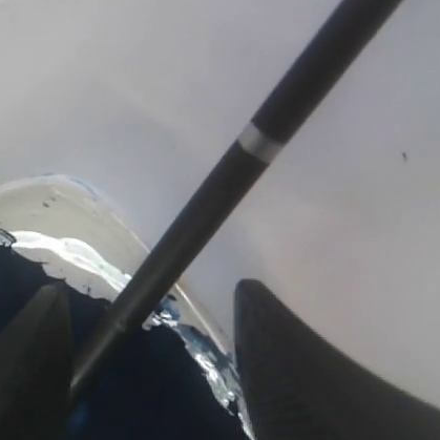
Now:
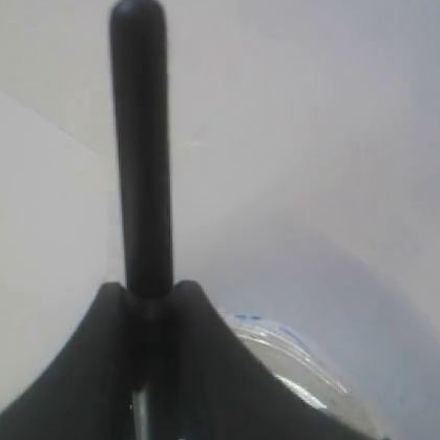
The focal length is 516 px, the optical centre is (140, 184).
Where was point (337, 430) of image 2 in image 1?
on the gripper
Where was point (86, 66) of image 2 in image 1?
out of view
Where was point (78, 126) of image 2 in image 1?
out of view
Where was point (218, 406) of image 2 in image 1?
on the gripper
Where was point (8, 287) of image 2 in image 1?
out of view
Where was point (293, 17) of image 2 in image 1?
out of view
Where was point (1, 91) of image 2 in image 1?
out of view
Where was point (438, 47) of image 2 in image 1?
out of view
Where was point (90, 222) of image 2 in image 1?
out of view
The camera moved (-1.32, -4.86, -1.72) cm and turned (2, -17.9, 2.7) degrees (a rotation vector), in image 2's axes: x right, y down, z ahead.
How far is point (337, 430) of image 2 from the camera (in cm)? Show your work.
In image 1: it moves with the camera, so can't triangulate
Depth by eye ≈ 6.3 cm
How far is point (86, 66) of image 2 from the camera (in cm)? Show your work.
In image 1: out of view, so can't triangulate
Depth by eye ≈ 25.4 cm
